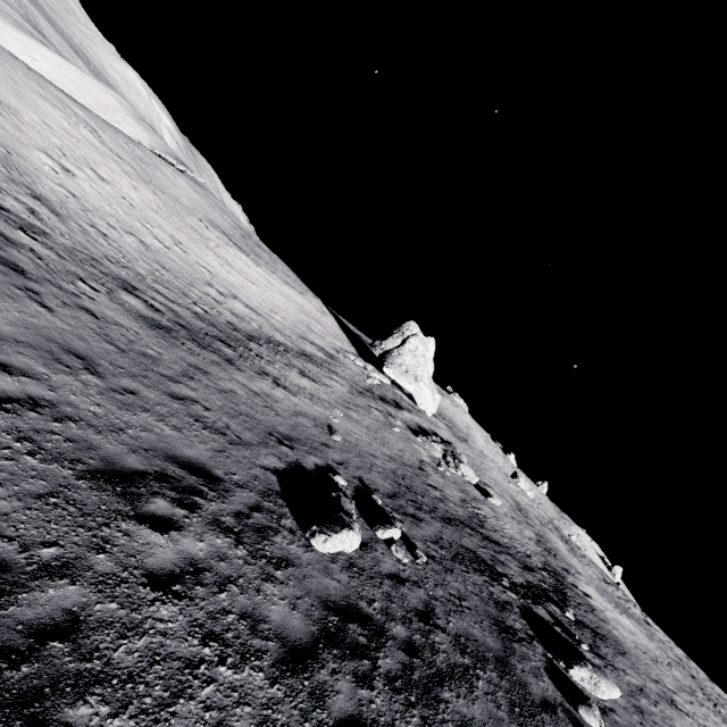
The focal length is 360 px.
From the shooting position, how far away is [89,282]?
1252 centimetres

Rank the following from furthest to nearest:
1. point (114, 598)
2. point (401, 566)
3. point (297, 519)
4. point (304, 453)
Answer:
1. point (304, 453)
2. point (401, 566)
3. point (297, 519)
4. point (114, 598)

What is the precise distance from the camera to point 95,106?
220 feet

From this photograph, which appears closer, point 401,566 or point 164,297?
point 401,566

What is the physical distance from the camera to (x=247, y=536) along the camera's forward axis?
23.0 feet

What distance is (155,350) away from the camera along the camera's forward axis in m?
11.7

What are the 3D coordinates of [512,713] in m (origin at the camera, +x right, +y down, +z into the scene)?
(3.00, 7.04, 7.30)

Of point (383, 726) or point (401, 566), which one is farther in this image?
point (401, 566)

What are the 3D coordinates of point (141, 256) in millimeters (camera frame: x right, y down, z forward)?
(-11178, -5403, 18297)

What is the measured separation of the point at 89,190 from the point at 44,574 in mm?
22239

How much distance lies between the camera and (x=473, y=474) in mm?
21828

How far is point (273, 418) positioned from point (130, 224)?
1561cm

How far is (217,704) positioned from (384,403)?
21621mm

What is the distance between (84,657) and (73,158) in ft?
87.4

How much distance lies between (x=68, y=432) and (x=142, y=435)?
1411mm

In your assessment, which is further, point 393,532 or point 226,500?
point 393,532

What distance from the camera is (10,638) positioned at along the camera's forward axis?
3.62m

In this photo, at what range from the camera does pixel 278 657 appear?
5281 mm

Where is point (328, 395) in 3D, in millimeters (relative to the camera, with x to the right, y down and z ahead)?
(-1881, 1758, 19734)

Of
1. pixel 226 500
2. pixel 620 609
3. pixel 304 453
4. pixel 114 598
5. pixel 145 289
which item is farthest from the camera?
pixel 620 609

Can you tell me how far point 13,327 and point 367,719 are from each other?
10083 mm

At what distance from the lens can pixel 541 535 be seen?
23000mm

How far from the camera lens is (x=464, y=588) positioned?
35.2ft
